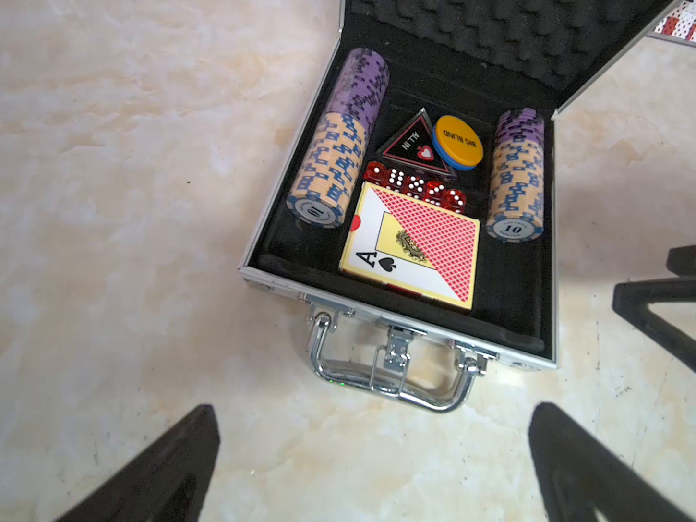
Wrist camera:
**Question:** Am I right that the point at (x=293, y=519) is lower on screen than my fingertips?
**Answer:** Yes.

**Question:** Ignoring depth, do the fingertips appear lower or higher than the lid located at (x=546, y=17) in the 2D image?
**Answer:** The fingertips are lower in the 2D image.

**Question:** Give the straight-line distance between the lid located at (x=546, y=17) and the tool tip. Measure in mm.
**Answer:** 275 mm, roughly.

